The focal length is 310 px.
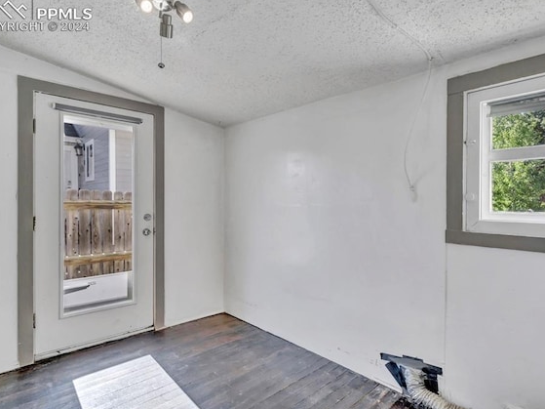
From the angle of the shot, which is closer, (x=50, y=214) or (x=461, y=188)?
(x=461, y=188)

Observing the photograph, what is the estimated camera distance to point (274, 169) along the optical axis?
2.89 meters

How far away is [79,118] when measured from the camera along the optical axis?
2.66 meters

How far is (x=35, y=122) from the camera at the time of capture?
7.94ft

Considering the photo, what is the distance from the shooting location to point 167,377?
2.17 m

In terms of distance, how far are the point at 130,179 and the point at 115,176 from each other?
0.28 meters

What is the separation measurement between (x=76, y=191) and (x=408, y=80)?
2.76 metres

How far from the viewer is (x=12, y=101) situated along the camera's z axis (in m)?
2.32

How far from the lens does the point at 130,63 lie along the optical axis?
230 cm

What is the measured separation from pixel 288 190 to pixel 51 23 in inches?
78.5

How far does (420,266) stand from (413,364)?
62 centimetres

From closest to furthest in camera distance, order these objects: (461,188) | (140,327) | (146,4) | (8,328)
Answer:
(146,4) → (461,188) → (8,328) → (140,327)

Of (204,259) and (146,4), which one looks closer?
(146,4)

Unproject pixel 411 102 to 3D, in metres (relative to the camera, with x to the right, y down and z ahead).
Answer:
(0.89, -0.65, 1.92)

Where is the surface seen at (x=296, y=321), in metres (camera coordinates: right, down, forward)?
(0.21, 1.01, 2.64)

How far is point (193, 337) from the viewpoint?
2823mm

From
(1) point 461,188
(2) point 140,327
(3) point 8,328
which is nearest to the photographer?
(1) point 461,188

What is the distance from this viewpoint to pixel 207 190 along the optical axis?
3.36 m

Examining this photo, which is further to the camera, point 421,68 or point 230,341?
point 230,341

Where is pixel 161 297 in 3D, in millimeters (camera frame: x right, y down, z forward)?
(-1087, 908, 3025)

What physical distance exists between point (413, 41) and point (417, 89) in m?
0.37

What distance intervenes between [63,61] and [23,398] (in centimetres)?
237

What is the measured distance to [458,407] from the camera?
1.68m
